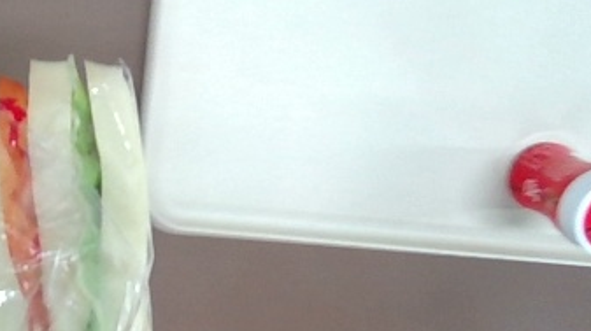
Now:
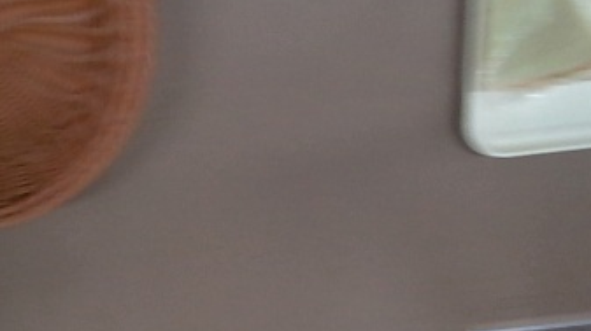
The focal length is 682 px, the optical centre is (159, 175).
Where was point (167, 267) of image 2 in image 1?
out of view
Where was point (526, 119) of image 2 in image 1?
[211, 192]
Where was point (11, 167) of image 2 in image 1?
out of view
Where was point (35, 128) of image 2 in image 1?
out of view
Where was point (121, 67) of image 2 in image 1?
out of view
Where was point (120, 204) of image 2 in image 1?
out of view
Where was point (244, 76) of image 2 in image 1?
out of view
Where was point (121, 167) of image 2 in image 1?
out of view
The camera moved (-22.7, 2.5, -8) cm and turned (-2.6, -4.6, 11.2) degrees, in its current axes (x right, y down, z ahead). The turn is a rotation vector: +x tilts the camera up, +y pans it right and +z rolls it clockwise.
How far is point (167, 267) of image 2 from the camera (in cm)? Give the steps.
Match in image 1: out of view, so can't triangulate
Estimated depth ≈ 59.6 cm
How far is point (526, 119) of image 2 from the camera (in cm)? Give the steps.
Match in image 1: (211, 192)
Lens distortion: small
With the camera's turn undone = (211, 192) rotated by (2.6, 4.6, -11.2) degrees = (266, 145)
Disparity in x = 266 - 526 = -260 px
Pixels from centre = 266 - 159 = 107 px
Depth = (focal length × move right - pixels from centre × move ahead) / disparity = (682 × (-22.7) - 107 × (-8)) / (-260) = (-15481.4 - (-856)) / (-260) = -14625.4 / (-260) = 56.3 cm
